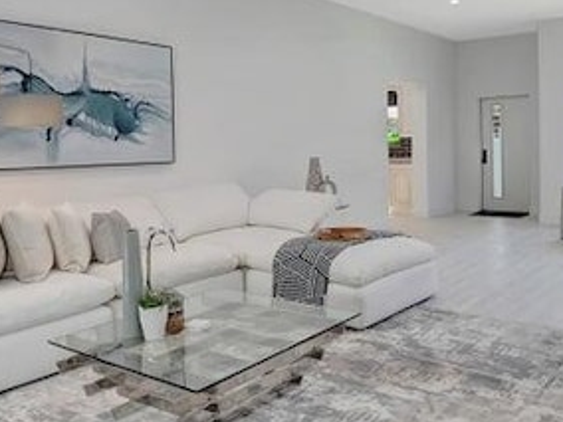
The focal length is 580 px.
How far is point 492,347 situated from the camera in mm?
3405

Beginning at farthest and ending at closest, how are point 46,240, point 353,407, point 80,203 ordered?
1. point 80,203
2. point 46,240
3. point 353,407

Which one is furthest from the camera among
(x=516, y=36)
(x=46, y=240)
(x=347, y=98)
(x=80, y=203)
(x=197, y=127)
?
(x=516, y=36)

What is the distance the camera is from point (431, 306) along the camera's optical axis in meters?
4.29

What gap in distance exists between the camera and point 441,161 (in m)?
8.88

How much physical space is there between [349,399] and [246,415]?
49 centimetres

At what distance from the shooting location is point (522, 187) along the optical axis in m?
8.77

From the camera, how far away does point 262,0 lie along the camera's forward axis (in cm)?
575

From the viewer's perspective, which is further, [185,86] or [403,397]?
[185,86]

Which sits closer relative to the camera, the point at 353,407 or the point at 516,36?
the point at 353,407

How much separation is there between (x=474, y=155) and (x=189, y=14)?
5714 mm

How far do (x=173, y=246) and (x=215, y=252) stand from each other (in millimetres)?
297

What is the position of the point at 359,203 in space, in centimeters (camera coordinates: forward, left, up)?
(723, -100, 12)

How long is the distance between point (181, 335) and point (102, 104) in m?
2.39

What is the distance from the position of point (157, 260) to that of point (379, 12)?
468cm

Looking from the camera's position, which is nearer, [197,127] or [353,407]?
[353,407]

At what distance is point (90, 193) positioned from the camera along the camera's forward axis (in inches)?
182

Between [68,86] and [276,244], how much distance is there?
189 centimetres

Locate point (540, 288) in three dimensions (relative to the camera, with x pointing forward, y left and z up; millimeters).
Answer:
(4604, -2129, -632)

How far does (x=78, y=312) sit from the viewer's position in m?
3.48

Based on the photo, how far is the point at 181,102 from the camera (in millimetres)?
5144

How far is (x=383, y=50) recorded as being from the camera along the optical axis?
7.46 meters

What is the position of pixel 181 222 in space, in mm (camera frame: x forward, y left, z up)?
(4711, 745, -70)
